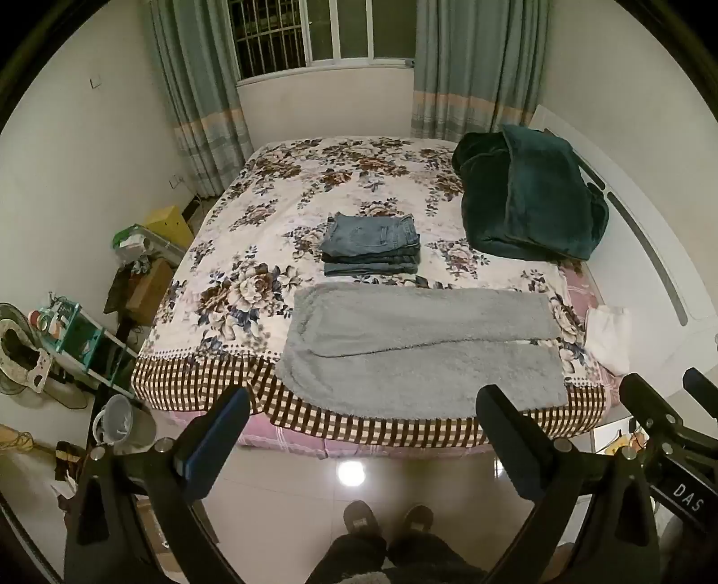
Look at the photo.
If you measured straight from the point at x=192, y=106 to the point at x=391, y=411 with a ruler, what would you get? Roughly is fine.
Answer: 2199mm.
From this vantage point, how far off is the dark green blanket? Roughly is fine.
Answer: 813mm.
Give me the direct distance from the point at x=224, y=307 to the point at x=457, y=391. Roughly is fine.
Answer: 770mm.
